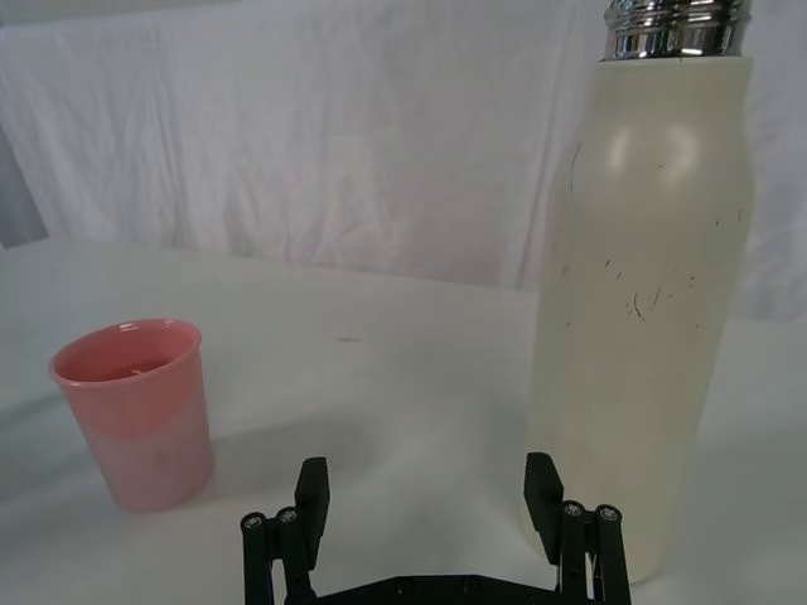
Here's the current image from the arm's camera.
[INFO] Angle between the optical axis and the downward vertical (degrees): 67 deg
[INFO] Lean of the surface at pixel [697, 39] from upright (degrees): 10 deg
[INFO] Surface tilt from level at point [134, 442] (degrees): 85 deg
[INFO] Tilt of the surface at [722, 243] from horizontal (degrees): 90 deg
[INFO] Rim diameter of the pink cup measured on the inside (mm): 61 mm
